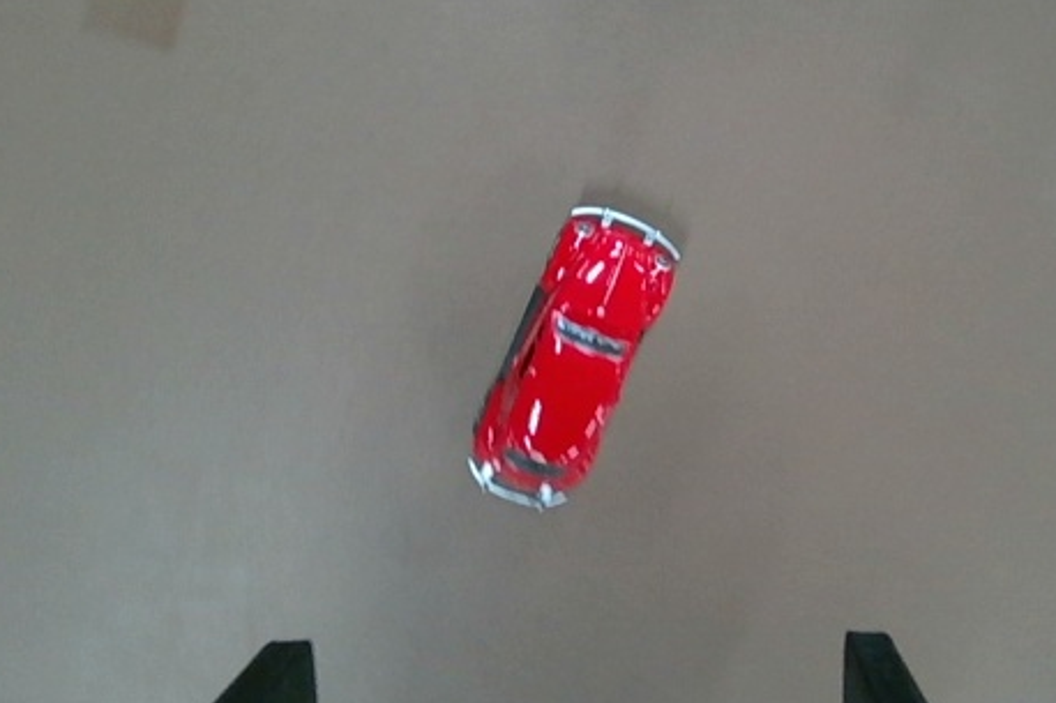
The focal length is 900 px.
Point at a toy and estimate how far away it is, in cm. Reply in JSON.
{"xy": [575, 358], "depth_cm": 31.9}
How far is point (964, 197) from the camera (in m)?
0.35
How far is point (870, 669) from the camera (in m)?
0.14
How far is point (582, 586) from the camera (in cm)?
37.1
